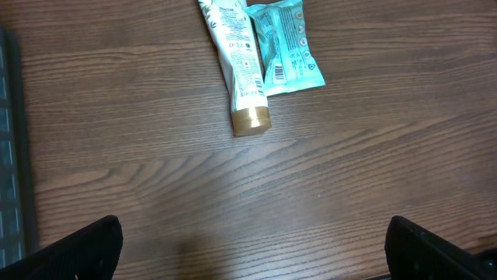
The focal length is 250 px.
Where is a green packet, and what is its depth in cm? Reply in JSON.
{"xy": [293, 75], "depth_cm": 33.9}
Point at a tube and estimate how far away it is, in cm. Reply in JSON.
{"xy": [227, 18], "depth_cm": 33.0}
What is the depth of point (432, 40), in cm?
39.4
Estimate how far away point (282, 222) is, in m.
0.34
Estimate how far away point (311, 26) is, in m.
0.38
